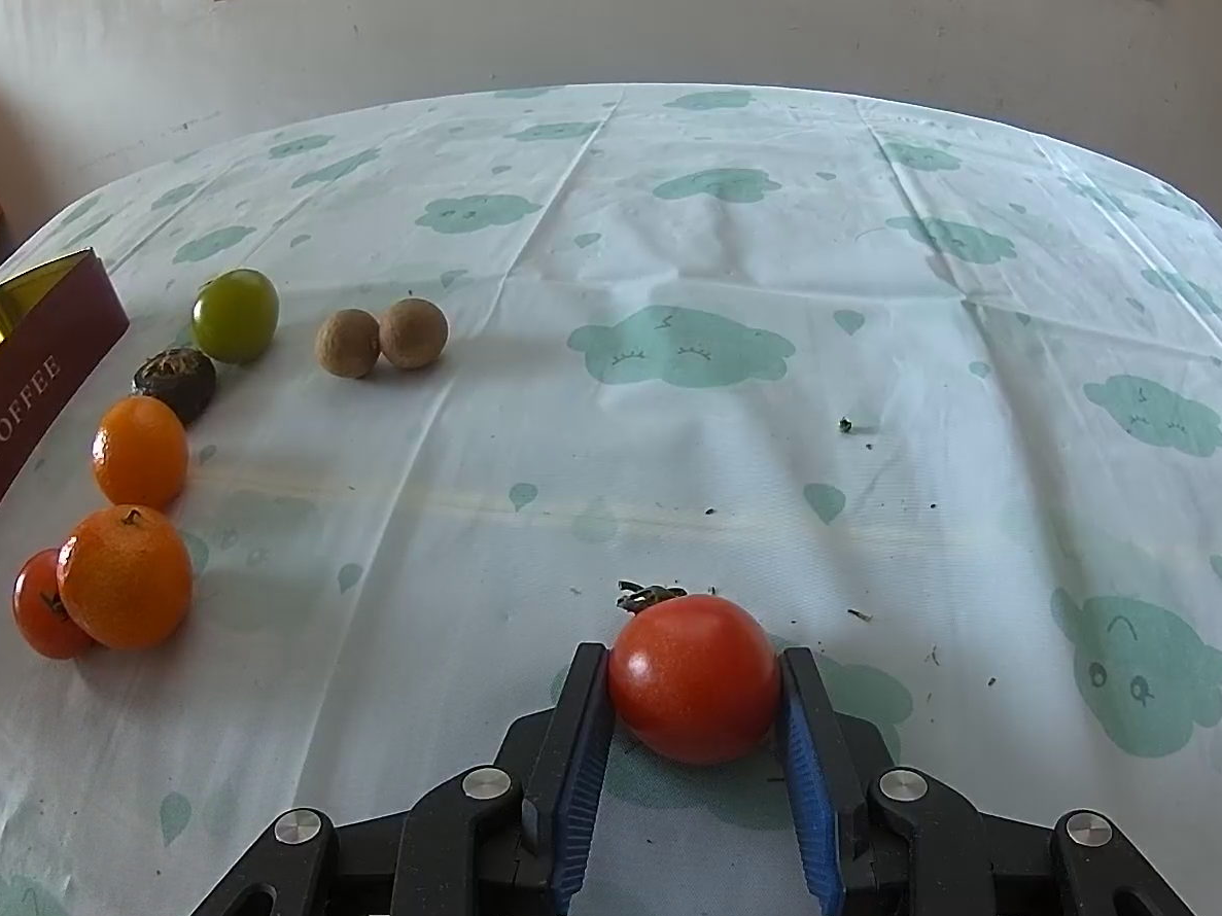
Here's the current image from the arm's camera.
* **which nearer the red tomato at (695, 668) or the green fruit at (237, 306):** the red tomato
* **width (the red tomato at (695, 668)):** 3cm
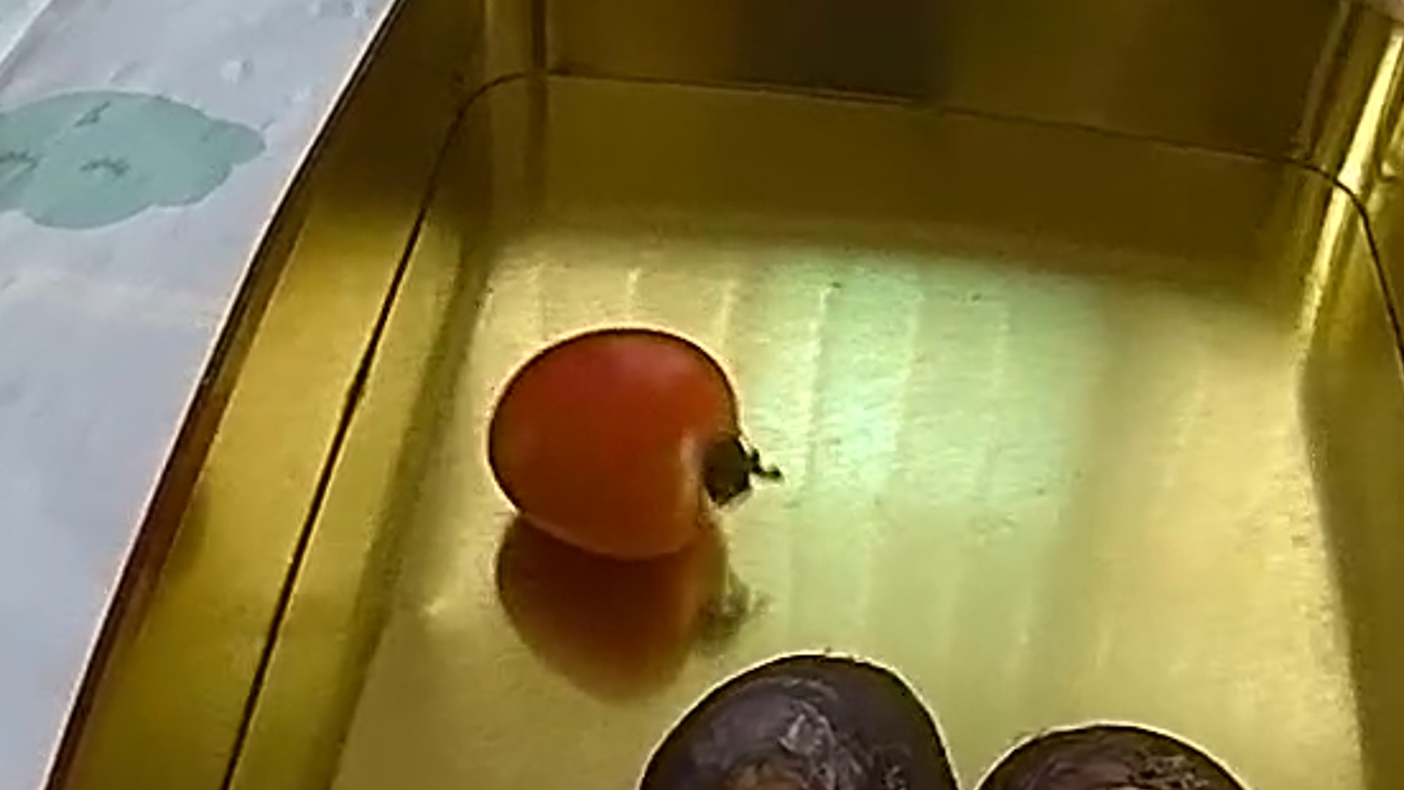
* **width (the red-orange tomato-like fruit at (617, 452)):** 3cm
